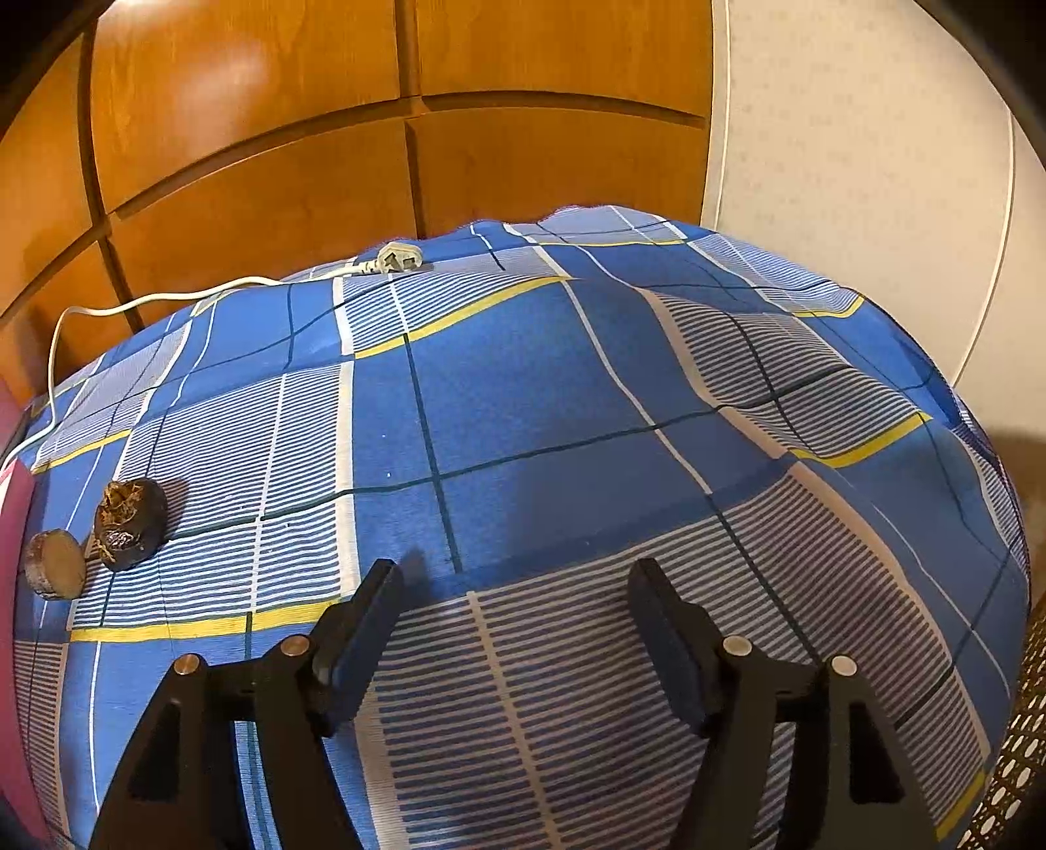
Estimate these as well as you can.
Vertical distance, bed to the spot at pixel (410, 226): 0.017 metres
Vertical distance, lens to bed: 0.116 metres
